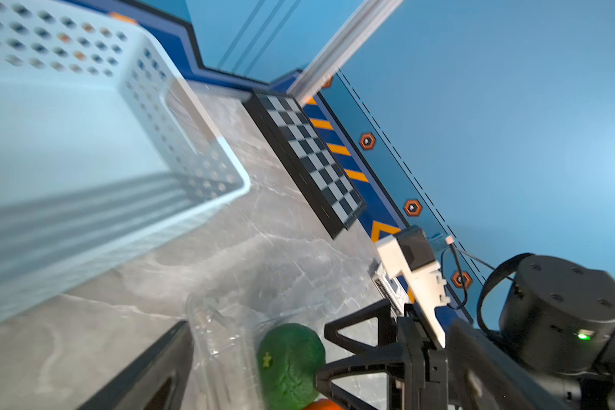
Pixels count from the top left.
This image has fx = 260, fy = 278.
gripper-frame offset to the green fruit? Estimate: 3.3 centimeters to the left, 15.9 centimeters down and 9.7 centimeters forward.
